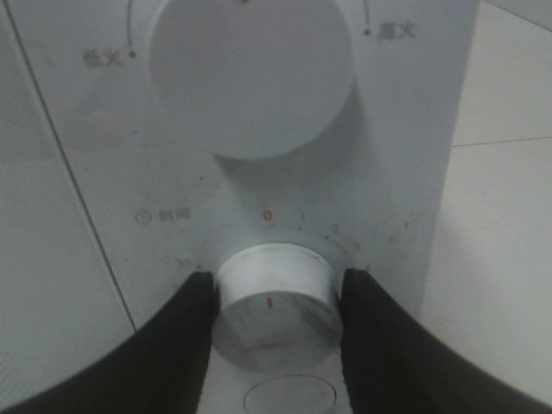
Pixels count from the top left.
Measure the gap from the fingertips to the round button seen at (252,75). I estimate 68mm.
